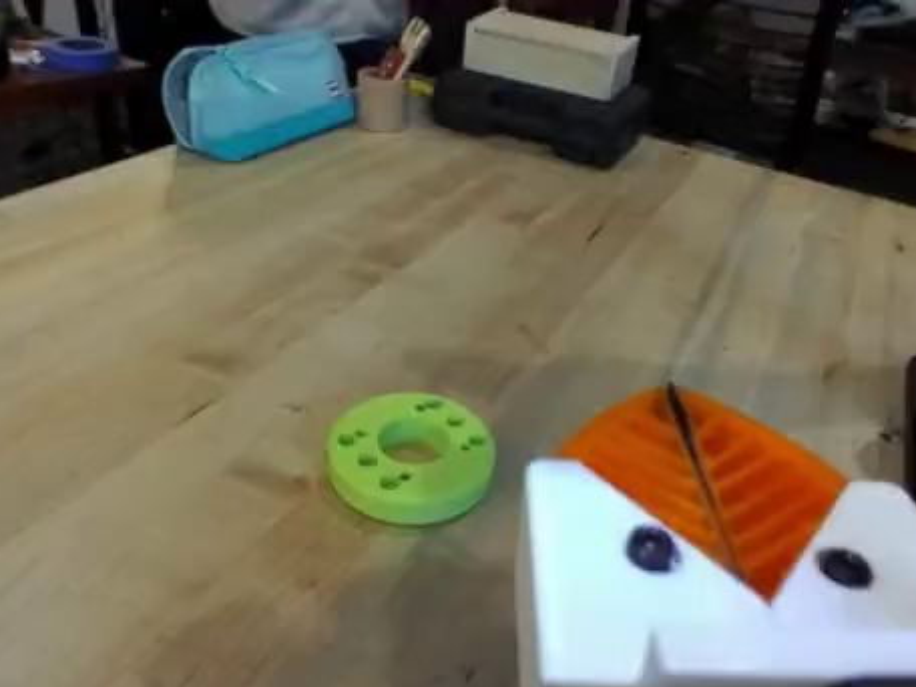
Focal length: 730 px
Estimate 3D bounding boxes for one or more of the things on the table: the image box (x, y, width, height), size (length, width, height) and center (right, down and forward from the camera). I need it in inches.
- green round disc: [327, 392, 169, 132], [3.4, 3.3, 0.8], [-1.0, 2.6, 15.8] in

